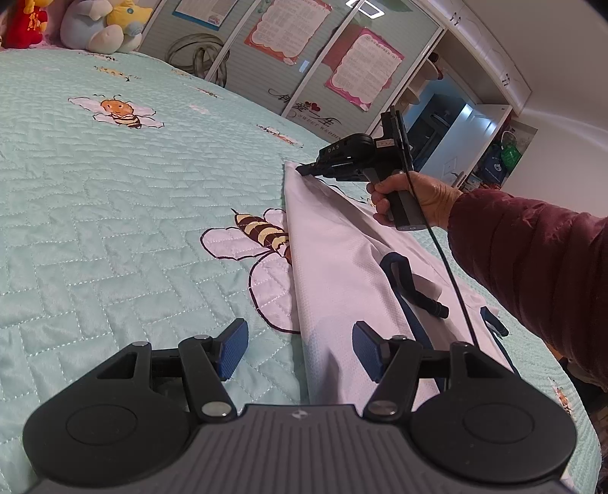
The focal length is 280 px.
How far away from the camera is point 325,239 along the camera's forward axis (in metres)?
0.284

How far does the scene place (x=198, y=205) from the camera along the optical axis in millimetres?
226

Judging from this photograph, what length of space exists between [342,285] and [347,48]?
2270mm

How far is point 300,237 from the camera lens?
262 millimetres

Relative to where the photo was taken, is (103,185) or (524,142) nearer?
(103,185)

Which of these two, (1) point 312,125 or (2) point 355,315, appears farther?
(1) point 312,125

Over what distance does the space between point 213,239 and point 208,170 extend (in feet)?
0.428

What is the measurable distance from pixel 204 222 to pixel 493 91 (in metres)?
3.343

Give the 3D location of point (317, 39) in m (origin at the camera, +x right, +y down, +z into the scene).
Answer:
(0.141, -1.673, 1.700)

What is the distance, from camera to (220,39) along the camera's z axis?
1.597m

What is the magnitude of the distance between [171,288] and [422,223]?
1.053ft

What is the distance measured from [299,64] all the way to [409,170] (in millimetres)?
1995

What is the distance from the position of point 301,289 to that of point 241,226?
3.19 inches

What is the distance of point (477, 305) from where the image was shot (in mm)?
458

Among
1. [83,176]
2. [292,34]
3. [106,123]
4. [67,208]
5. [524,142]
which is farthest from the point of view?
[524,142]

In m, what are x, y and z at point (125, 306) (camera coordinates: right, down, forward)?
(-0.083, 0.023, 0.115)

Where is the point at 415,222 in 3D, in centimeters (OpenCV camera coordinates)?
(15.4, -4.7, 35.4)

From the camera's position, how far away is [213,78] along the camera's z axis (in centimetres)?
178.1

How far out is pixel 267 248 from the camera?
231 millimetres

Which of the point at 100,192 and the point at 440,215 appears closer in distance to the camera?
the point at 100,192

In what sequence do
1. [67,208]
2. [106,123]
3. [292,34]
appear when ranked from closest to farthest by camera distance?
1. [67,208]
2. [106,123]
3. [292,34]

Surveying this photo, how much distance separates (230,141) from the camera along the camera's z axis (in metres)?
0.429

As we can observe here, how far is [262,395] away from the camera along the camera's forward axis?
0.122 meters
